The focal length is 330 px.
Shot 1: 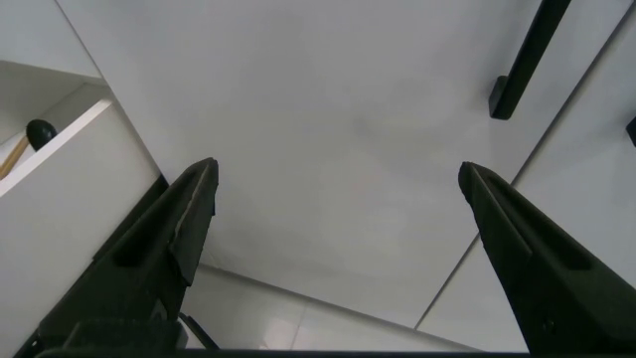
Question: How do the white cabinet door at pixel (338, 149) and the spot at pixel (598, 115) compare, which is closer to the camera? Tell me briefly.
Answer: The spot at pixel (598, 115), by the look of it.

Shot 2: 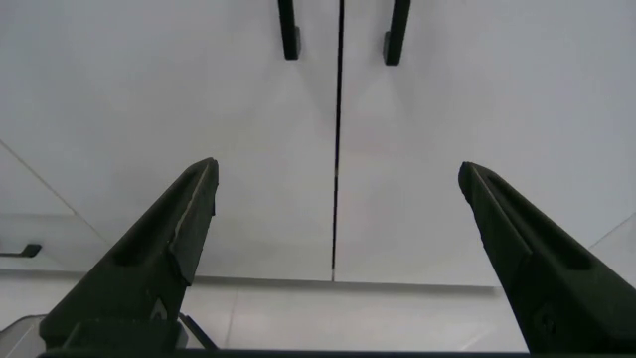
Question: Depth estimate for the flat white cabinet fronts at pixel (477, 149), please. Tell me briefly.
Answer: Roughly 36.1cm.

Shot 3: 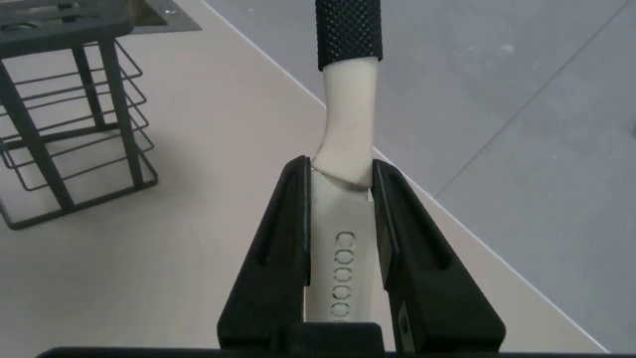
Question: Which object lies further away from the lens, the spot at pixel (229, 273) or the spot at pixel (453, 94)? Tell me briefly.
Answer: It would be the spot at pixel (453, 94).

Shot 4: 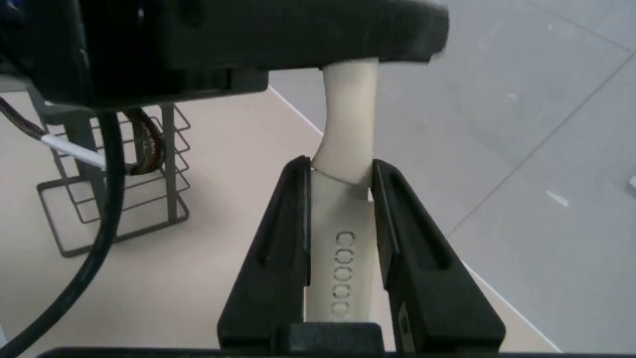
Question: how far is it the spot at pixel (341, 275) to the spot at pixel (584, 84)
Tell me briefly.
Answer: roughly 49.1cm

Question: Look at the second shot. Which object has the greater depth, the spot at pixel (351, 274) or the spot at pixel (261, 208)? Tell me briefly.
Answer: It would be the spot at pixel (351, 274).

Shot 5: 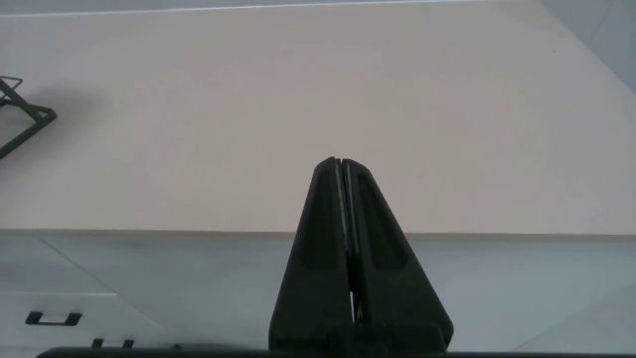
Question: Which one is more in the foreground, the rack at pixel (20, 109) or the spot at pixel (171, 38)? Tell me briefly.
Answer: The rack at pixel (20, 109) is closer.

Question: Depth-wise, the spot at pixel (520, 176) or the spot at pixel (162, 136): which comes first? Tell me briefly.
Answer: Pretty sure it's the spot at pixel (520, 176).

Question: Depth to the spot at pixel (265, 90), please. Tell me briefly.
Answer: 53.0cm, roughly.

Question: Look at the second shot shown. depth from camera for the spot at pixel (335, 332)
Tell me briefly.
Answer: The camera is 65.7cm from the spot at pixel (335, 332).

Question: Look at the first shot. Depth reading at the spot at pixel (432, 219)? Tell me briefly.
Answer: Approximately 35.3cm.

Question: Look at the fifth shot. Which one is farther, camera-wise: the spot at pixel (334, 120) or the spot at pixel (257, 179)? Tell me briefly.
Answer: It would be the spot at pixel (334, 120).

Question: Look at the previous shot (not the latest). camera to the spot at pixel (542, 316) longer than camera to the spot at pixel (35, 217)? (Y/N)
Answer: Y

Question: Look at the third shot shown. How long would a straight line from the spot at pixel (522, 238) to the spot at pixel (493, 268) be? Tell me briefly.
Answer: They're about 6.6cm apart.

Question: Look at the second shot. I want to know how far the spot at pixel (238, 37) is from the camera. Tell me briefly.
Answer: About 27.6cm.

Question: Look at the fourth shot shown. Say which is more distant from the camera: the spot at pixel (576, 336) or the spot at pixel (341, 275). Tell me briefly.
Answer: The spot at pixel (576, 336), I'd say.

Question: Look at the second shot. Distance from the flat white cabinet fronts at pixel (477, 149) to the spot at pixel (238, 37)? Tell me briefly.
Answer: My estimate is 27.6cm.

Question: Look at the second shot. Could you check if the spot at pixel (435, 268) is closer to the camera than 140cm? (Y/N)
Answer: Y

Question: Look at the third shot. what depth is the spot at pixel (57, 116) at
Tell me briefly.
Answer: Looks like 47.7cm.

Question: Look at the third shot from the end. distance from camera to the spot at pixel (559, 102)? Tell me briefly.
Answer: 42.4cm, roughly.

